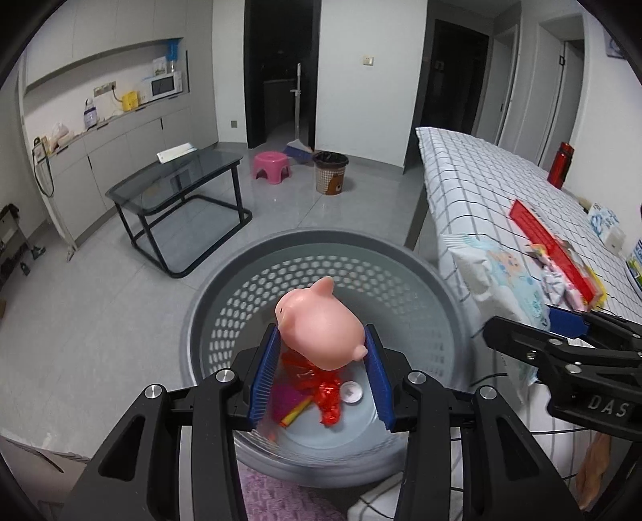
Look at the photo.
Poking the checked cloth at (x=474, y=176) so it moves toward the image's vertical centre line: left or right side?
right
In a coordinate system for this image where y increases upward, would the pink pig toy at (x=321, y=325) get a higher y value than the pink stool at (x=272, y=165)?
no
